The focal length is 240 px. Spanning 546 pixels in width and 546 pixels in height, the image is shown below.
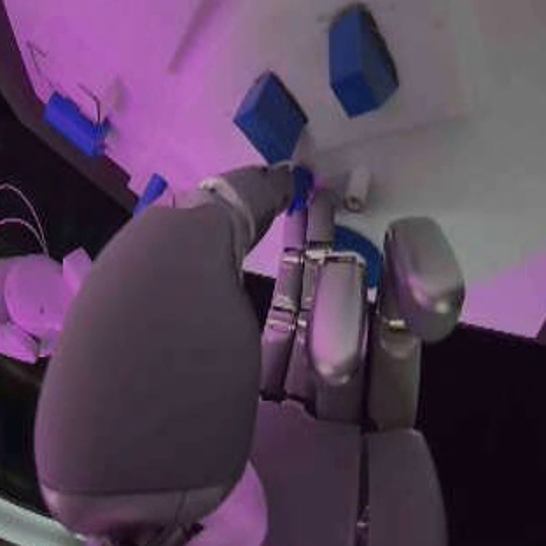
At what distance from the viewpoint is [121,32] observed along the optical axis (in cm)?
7.8

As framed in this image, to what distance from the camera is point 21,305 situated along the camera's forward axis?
7.07 inches

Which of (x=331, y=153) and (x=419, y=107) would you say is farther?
(x=331, y=153)

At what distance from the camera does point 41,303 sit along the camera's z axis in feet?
0.667

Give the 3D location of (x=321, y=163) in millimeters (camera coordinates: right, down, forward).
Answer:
(23, -40, 105)

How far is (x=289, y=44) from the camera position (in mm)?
62

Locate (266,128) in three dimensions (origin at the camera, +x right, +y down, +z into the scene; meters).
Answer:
(-0.001, -0.039, 0.074)

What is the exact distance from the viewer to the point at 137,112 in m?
0.140

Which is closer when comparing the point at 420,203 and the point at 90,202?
the point at 420,203

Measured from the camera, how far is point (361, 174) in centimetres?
9.9

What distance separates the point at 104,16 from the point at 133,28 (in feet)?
0.068

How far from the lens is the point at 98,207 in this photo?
0.641 meters

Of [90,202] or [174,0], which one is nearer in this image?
[174,0]

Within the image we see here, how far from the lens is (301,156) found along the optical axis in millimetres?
106

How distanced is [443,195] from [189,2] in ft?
0.373

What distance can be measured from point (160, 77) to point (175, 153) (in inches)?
2.60

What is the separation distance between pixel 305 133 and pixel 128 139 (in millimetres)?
186
